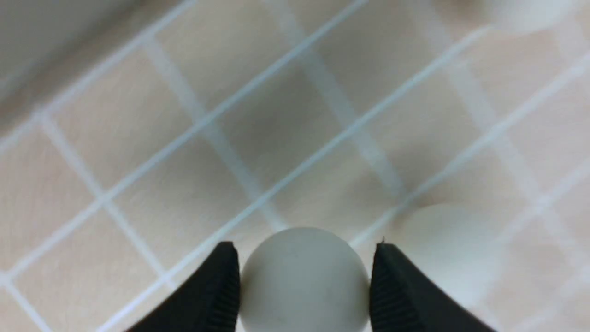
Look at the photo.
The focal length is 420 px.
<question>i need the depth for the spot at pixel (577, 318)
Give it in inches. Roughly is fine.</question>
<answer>It's roughly 8 inches from the lens.</answer>
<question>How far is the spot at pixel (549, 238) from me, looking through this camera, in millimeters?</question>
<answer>It's 203 millimeters away.</answer>
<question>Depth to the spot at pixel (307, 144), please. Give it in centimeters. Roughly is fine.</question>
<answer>Approximately 19 centimeters.</answer>
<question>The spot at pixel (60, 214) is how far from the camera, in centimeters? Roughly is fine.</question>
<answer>Roughly 18 centimeters.</answer>
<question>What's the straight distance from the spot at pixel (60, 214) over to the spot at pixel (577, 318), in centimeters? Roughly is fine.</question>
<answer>That's roughly 25 centimeters.</answer>
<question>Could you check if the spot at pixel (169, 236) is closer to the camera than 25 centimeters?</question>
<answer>Yes</answer>
